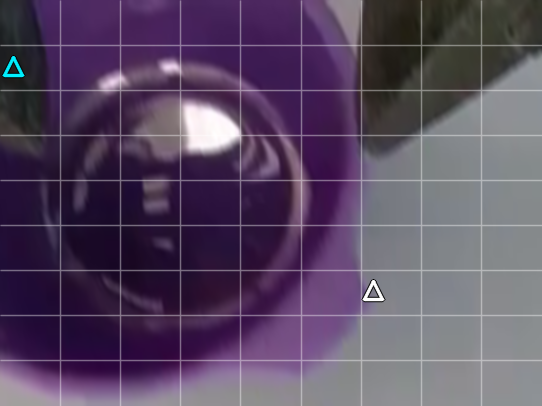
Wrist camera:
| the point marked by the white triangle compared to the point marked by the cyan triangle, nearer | the point marked by the cyan triangle |
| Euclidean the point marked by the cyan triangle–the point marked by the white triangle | 97 mm |
